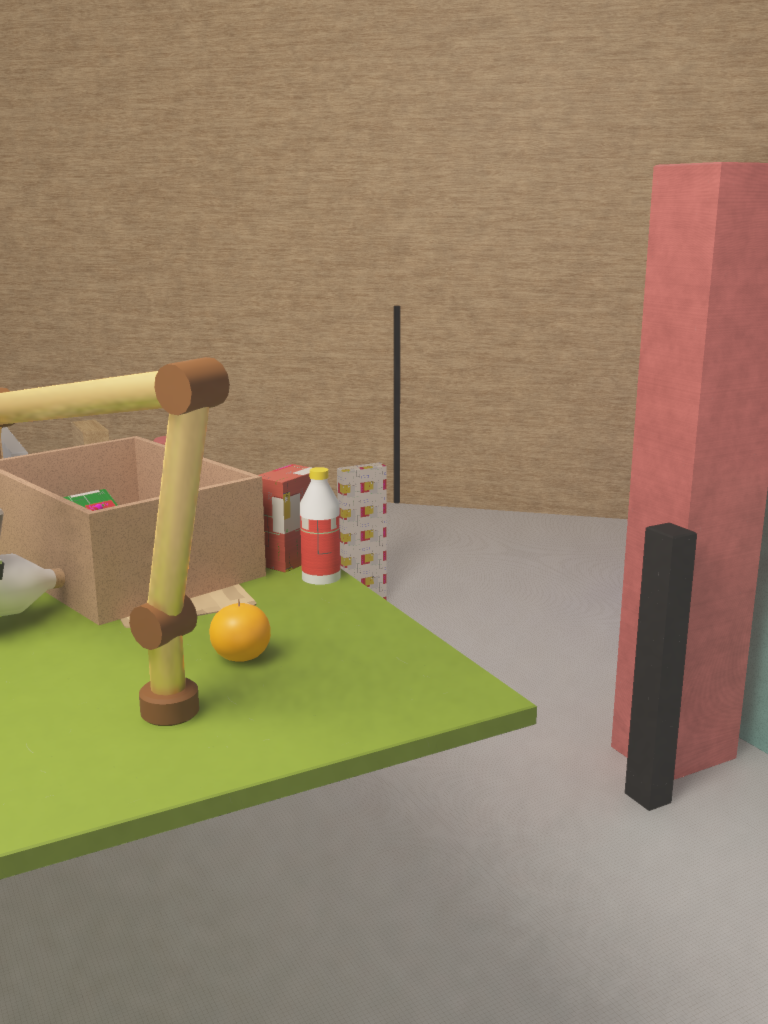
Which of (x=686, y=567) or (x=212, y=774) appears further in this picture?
(x=686, y=567)

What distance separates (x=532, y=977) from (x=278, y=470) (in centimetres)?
111.5

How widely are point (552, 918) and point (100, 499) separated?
4.190ft

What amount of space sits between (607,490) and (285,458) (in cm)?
161.4

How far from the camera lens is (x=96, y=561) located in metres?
1.443

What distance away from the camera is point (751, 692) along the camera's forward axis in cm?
276.7

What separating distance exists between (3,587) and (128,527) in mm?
190

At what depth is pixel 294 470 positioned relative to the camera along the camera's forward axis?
5.597 feet

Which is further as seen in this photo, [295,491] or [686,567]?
[686,567]

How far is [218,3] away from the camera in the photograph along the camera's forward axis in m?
4.565

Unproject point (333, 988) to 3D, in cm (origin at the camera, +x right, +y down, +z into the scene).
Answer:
(-9.7, 91.7, 193.4)

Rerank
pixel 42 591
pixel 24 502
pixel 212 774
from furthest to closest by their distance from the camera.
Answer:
pixel 24 502 > pixel 42 591 > pixel 212 774

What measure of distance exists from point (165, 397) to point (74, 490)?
843 mm

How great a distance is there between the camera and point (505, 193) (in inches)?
177.12

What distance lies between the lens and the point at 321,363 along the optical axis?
493.7 centimetres

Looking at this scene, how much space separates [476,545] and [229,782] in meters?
3.404

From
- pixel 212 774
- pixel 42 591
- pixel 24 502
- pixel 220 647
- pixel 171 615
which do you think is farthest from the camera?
pixel 24 502

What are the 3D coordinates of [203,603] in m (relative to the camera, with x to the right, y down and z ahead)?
(-0.278, 0.141, 1.548)

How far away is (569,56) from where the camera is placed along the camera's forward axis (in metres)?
4.276

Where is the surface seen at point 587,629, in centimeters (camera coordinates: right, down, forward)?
(72.0, 41.6, 355.6)

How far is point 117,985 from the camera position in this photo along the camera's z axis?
1.942m

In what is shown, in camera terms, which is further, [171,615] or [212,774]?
[171,615]

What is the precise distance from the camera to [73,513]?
4.776 feet
